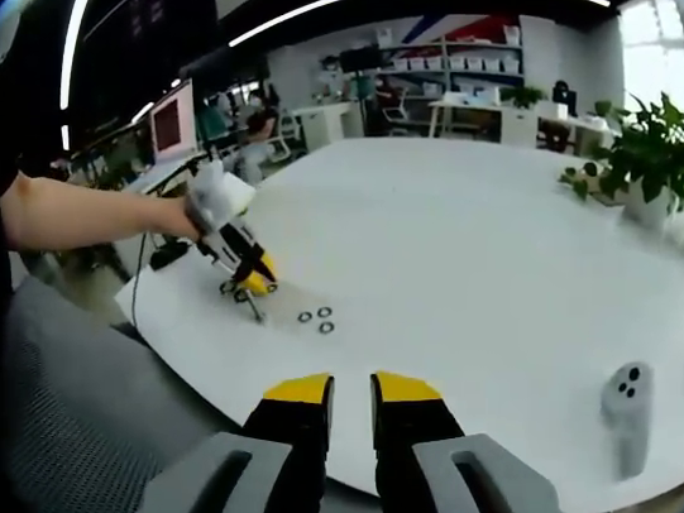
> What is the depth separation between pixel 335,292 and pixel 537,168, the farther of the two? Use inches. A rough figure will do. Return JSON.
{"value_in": 11}
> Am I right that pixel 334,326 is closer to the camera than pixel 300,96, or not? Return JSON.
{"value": true}
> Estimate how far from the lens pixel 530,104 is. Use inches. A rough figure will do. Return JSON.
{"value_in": 82}
